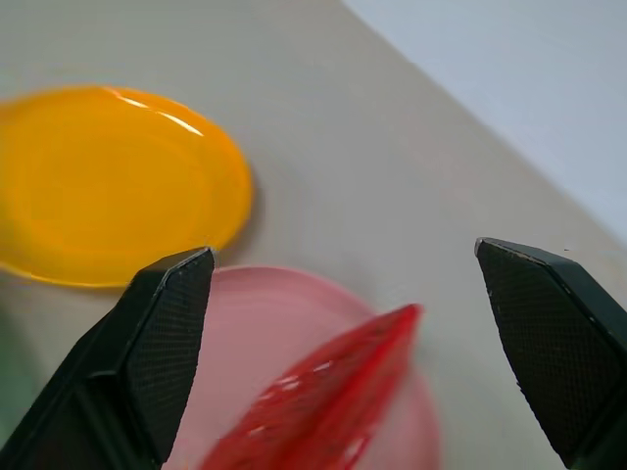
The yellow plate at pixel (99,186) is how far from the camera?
The depth of the yellow plate at pixel (99,186) is 300 mm.
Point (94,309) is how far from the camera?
The depth of point (94,309) is 233 mm.
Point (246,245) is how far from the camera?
The depth of point (246,245) is 294 mm.
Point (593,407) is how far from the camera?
The depth of point (593,407) is 62 mm.
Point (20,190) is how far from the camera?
The depth of point (20,190) is 269 mm.
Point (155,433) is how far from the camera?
The depth of point (155,433) is 66 mm.
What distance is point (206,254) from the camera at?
In camera coordinates, point (206,254) has a depth of 97 mm.
